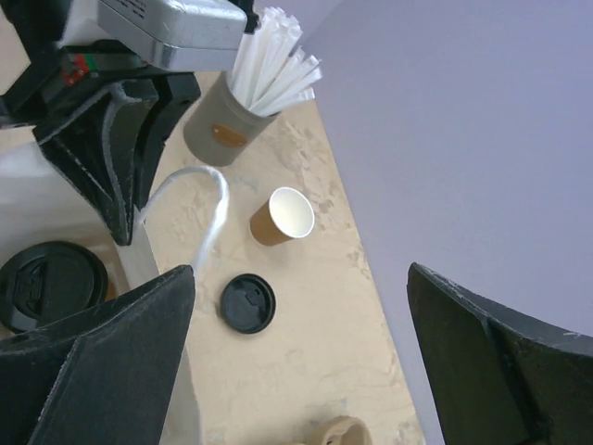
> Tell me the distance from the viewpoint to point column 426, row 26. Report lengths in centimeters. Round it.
Approximately 68 cm.
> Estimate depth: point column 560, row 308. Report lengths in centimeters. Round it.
Approximately 54 cm.
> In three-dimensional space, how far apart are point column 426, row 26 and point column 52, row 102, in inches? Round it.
Approximately 27 in.
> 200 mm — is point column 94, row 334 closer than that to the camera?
Yep.
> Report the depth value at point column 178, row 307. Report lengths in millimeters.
Approximately 129 mm.
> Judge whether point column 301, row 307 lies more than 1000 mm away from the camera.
Nope.
